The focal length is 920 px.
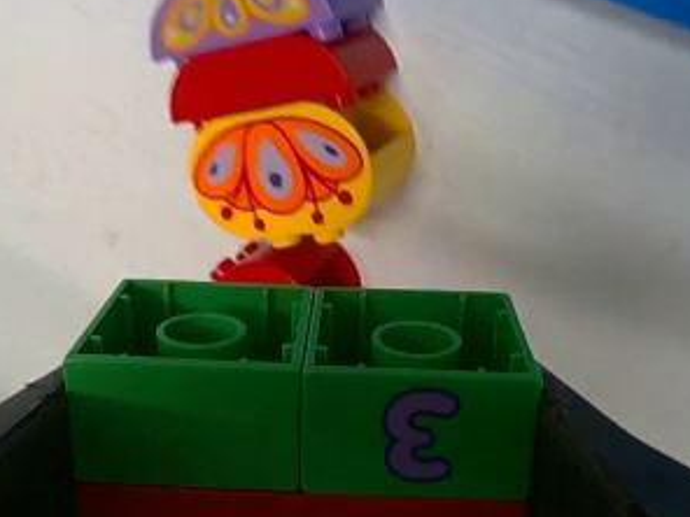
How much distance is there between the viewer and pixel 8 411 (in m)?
0.116

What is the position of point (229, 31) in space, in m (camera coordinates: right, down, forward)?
(-0.032, -0.064, 0.258)

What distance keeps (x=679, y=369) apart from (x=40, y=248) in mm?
250

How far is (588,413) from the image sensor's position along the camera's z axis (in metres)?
0.116

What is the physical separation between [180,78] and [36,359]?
184 mm

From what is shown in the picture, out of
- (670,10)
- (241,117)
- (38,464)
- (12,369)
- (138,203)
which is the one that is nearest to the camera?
(38,464)

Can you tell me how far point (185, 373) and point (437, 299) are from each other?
0.150ft

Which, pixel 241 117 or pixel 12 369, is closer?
pixel 241 117

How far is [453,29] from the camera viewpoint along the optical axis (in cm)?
26.2

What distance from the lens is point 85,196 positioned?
1.155 ft

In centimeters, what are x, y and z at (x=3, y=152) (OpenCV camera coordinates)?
(-13.6, -4.2, 36.4)

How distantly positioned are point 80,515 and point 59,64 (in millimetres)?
241

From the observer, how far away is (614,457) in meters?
0.099

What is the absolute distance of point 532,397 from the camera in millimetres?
123

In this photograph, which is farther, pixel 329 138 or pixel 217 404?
pixel 329 138

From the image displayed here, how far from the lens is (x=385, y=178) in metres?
0.266

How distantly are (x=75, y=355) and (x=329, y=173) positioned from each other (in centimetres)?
14.6

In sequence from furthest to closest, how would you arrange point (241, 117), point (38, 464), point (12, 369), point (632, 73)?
point (12, 369) → point (241, 117) → point (632, 73) → point (38, 464)

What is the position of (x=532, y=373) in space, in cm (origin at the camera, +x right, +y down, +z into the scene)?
(2.5, 1.6, 12.3)

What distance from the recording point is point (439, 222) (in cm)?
28.7

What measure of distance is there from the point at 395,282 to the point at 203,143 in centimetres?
7.7

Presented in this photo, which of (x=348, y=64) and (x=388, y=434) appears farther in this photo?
(x=348, y=64)

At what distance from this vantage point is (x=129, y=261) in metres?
0.354
